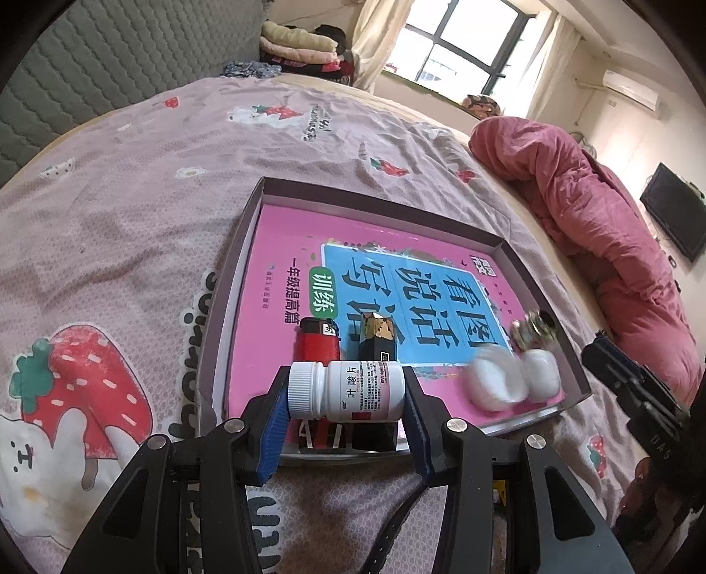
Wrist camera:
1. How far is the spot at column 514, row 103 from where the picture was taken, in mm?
2064 mm
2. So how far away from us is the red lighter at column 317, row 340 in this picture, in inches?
6.0 in
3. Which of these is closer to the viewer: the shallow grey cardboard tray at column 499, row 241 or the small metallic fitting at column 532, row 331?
the small metallic fitting
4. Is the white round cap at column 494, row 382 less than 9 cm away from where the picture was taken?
nope
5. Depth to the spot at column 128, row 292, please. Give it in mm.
139 mm
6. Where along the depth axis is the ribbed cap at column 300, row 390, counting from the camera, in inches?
3.9 in
